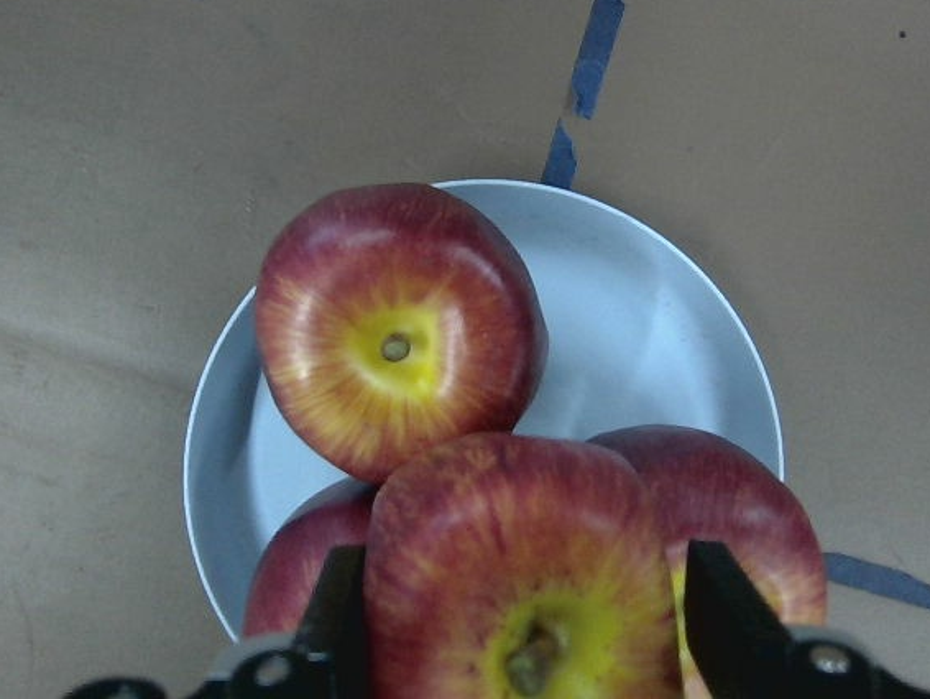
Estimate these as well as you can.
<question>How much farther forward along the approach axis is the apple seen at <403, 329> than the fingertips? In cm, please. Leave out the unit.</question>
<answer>2</answer>
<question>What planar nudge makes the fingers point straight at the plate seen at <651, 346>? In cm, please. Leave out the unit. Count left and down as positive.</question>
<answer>[-4, -4]</answer>
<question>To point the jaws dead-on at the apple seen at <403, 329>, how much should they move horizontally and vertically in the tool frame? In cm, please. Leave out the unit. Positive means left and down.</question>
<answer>[3, -5]</answer>
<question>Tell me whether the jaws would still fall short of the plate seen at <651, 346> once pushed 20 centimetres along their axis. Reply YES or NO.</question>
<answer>NO</answer>
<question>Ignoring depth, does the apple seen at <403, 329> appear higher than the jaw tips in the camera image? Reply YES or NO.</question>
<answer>YES</answer>
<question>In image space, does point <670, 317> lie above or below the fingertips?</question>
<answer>above</answer>
